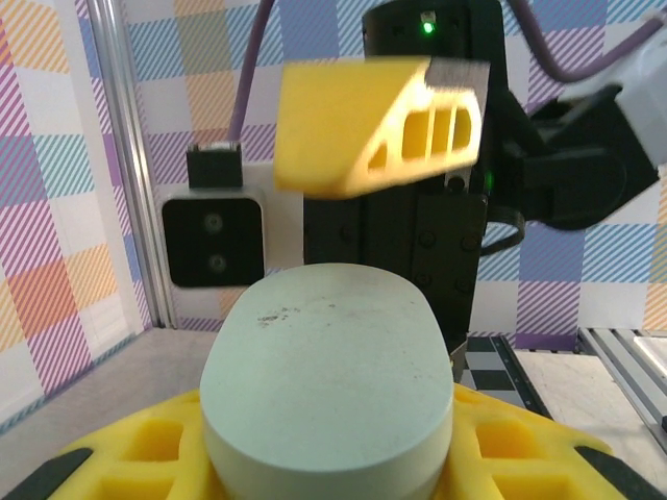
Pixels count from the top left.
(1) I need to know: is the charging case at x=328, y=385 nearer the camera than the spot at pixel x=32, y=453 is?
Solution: yes
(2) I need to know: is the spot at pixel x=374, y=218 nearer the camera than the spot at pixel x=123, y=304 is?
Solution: yes
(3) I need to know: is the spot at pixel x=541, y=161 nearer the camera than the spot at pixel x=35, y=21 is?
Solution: yes
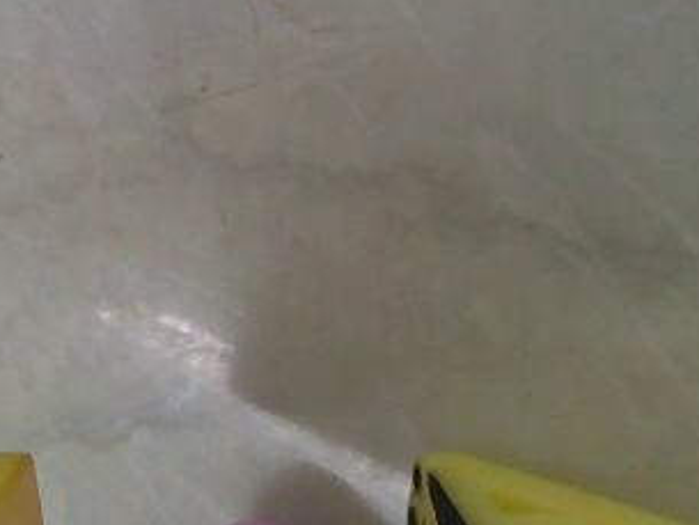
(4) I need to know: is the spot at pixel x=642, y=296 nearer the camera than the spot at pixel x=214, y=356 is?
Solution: yes
